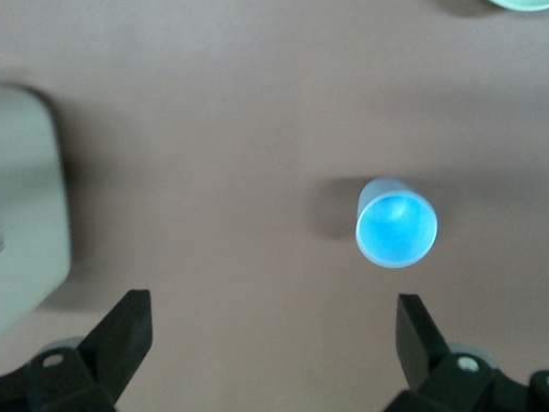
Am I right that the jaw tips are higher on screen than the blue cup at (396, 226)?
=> No
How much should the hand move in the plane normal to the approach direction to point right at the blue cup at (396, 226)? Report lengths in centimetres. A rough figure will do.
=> Right: 12 centimetres and down: 4 centimetres
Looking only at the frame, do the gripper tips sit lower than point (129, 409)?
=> No
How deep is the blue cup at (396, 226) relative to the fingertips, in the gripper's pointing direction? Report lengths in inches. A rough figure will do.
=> 12 inches
